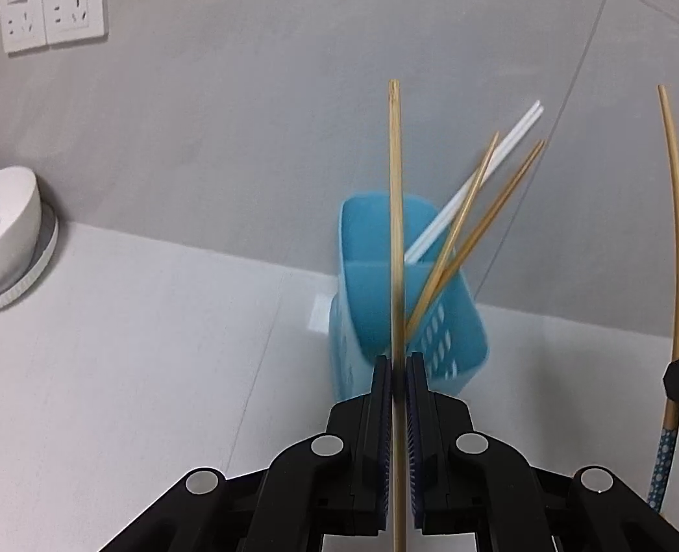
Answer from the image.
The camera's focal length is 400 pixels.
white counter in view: Y
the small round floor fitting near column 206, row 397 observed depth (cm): not found
